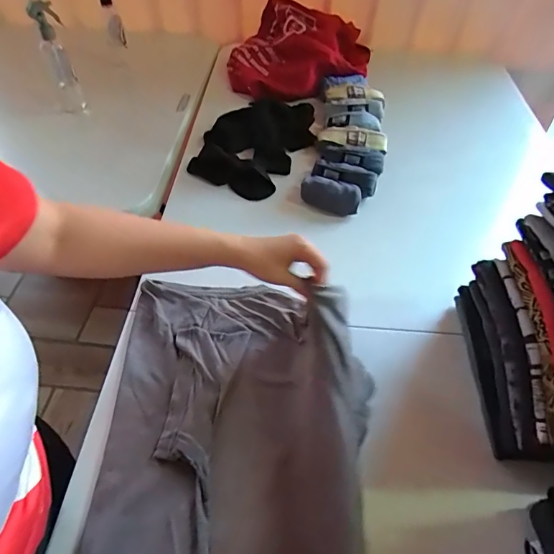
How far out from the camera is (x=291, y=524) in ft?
1.576

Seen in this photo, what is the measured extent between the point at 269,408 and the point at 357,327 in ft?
0.567

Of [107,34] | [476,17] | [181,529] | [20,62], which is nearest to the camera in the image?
[181,529]

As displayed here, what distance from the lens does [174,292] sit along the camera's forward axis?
61.0 cm

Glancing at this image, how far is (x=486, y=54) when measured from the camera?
3.295 ft

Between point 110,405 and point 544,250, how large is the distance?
52.5 cm

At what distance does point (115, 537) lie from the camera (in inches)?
16.60

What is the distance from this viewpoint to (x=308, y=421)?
51.2cm

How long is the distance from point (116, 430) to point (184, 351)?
0.391 ft

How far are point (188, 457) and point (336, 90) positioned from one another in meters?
0.786

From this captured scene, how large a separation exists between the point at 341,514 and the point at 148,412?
249 mm

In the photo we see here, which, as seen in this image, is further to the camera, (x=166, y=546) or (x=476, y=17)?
(x=476, y=17)

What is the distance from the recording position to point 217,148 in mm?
792

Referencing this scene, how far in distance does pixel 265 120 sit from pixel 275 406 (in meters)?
0.622

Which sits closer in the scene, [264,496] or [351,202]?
[264,496]

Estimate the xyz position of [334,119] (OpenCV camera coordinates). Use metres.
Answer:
(0.115, -0.315, 0.855)

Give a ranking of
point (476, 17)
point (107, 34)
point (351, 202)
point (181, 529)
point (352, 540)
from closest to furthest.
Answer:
point (352, 540), point (181, 529), point (351, 202), point (476, 17), point (107, 34)

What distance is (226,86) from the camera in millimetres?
1030

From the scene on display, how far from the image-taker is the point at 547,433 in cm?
42.2

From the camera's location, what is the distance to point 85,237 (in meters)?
0.415

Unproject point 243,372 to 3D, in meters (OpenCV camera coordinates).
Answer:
(-0.042, 0.121, 0.543)

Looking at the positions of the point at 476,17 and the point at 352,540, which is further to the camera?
the point at 476,17

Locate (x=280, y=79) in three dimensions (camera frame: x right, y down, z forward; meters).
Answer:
(0.007, -0.457, 0.985)
